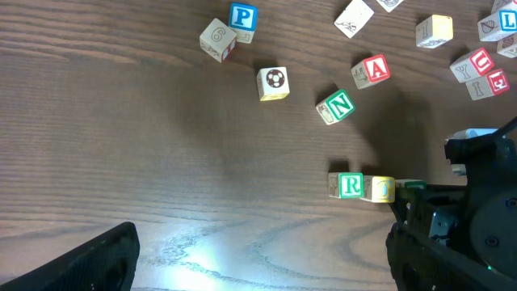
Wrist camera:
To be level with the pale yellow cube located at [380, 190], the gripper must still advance 183 mm.
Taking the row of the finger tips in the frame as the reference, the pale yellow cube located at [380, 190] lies above it.
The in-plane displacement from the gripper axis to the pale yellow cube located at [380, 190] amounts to 141 mm to the right and 110 mm down.
